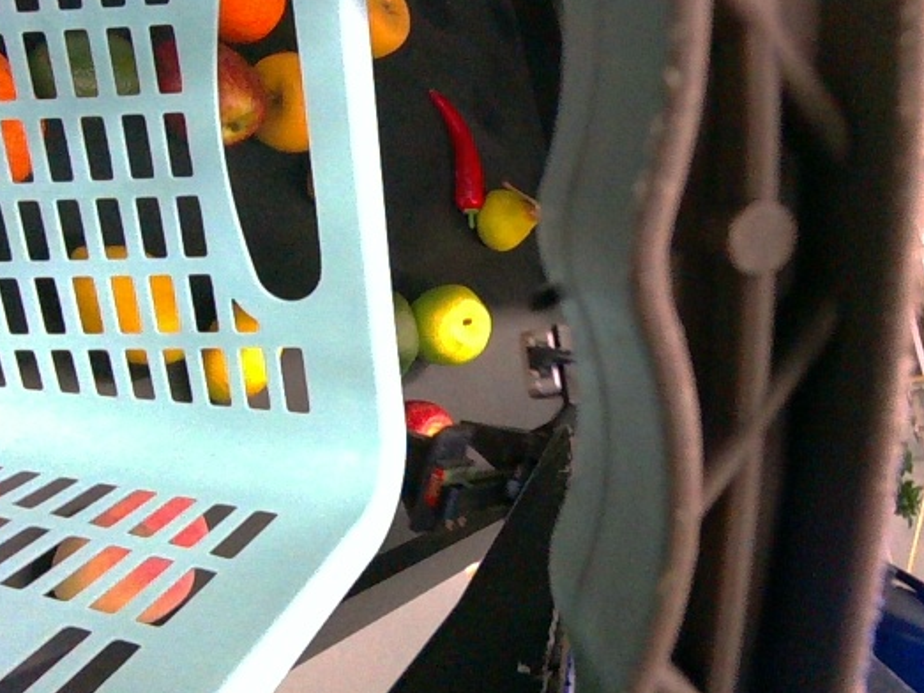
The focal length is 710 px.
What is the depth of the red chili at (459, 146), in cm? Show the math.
Actual size ≈ 13.7 cm
Edge pixels: (448, 99), (476, 216)
Size in pixels = √((476 − 448)² + (216 − 99)²) = 120 px
Distance = focal length × actual size ÷ size in pixels = 710 × 13.7 ÷ 120 = 81.1 cm
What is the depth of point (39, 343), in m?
0.24
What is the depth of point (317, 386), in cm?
22.9
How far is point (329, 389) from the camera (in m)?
0.23
